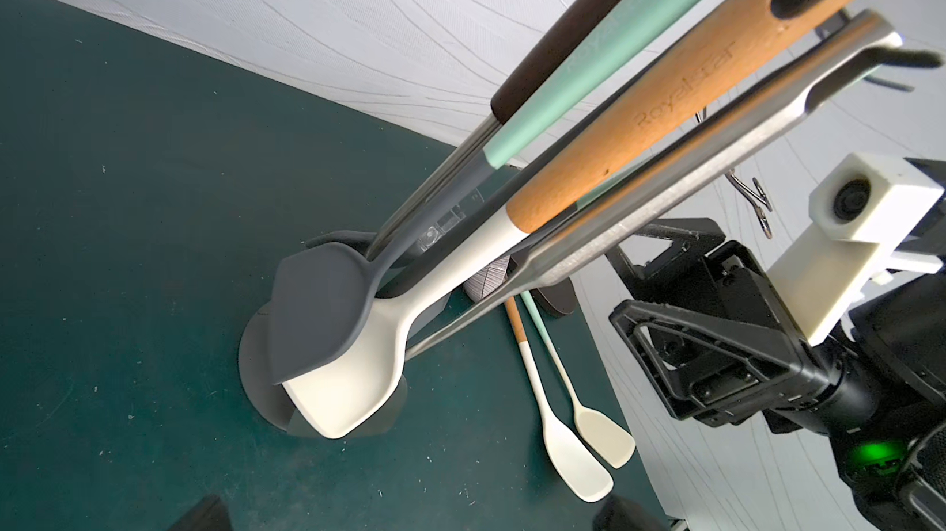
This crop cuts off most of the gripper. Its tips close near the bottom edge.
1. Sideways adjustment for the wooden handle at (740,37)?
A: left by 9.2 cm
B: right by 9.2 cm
B
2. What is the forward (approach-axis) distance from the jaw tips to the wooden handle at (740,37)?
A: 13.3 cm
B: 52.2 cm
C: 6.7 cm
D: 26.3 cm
C
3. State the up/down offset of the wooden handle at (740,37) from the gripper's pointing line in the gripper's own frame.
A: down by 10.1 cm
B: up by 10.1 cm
B
